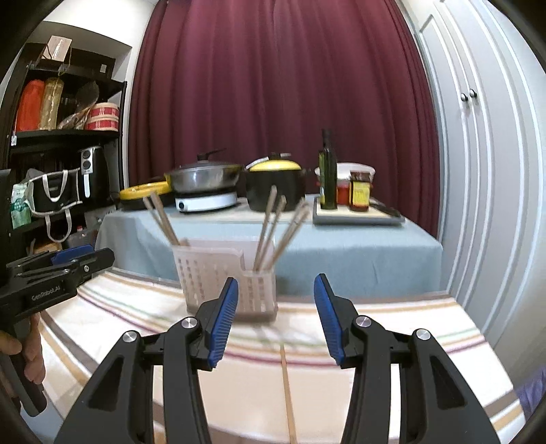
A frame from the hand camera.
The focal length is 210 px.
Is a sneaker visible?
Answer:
no
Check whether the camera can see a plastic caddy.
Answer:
yes
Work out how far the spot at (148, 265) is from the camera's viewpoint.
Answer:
26.2 in
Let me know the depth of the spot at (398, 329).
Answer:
11.7 in
